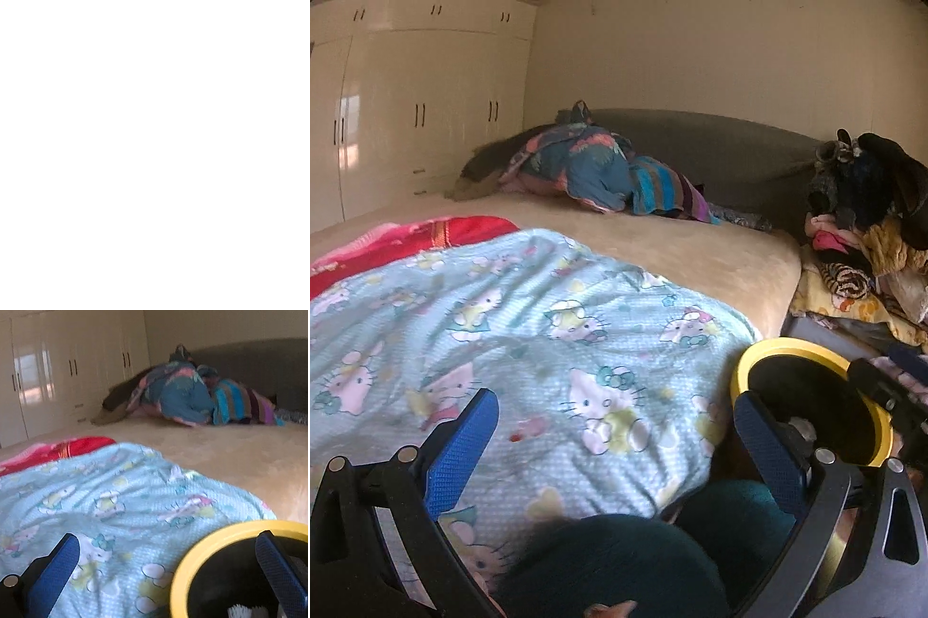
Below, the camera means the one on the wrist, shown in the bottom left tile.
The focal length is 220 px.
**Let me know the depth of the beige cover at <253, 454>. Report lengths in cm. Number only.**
67.6

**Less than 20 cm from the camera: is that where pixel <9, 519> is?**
no

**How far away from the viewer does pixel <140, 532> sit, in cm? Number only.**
36.0

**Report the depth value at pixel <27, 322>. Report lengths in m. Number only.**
2.016

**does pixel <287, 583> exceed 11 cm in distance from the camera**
no

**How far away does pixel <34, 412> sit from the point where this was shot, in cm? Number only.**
245.6

